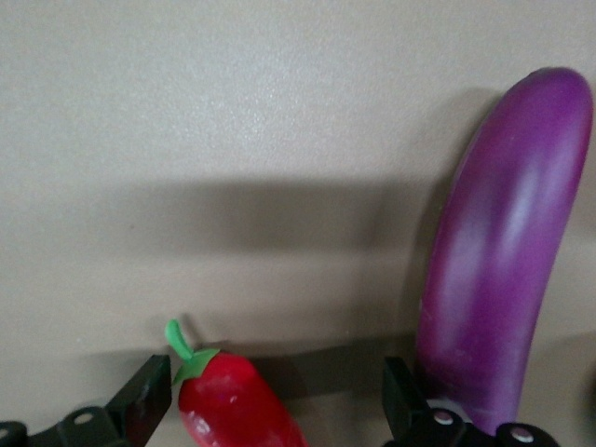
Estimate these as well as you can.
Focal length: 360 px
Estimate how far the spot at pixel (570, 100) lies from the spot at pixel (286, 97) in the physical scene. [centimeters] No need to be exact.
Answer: 9
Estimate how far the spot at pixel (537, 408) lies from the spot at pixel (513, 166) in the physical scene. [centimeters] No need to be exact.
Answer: 13
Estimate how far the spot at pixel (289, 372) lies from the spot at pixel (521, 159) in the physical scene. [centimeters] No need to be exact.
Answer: 12
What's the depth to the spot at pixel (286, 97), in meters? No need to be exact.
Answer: 0.14
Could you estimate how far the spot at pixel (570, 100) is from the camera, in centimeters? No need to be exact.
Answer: 11
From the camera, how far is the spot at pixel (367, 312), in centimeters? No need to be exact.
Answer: 15
